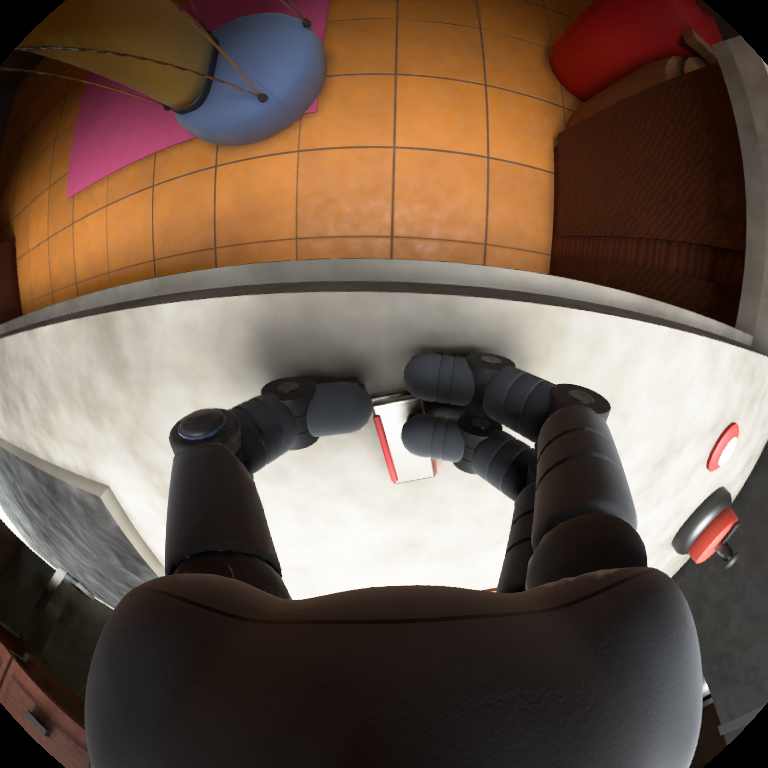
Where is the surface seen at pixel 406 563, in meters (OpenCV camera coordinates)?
(0.019, 0.154, 0.227)

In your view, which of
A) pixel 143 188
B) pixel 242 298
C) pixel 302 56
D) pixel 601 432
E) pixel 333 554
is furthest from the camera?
pixel 143 188

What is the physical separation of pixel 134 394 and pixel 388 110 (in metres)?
1.085

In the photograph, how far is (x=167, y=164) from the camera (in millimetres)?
734

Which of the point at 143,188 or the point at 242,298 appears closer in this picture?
the point at 242,298

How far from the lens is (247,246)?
90.5cm

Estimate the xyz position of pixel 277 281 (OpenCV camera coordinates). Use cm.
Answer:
(-7.3, -7.1, 19.0)

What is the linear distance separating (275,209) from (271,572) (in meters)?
1.078

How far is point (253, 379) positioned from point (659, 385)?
0.275m

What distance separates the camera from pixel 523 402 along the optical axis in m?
0.097

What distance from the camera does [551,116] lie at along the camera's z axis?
2.197ft

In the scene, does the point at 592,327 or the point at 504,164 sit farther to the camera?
the point at 504,164

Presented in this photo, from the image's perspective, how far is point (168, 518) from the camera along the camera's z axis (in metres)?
0.056

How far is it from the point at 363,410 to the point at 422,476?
6.8cm

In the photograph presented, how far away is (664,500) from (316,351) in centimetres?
38.5

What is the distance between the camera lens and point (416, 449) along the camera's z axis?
0.133 m

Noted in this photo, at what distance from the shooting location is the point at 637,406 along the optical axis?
16.3 cm

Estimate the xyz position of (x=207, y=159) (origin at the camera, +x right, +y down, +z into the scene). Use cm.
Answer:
(-64.8, -82.4, 75.0)

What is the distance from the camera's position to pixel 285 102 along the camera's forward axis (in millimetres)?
580

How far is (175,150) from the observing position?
71.2cm

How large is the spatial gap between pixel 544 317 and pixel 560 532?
12.6cm

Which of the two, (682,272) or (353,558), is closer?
(353,558)

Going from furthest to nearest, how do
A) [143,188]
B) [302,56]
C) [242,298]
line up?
[143,188] → [302,56] → [242,298]
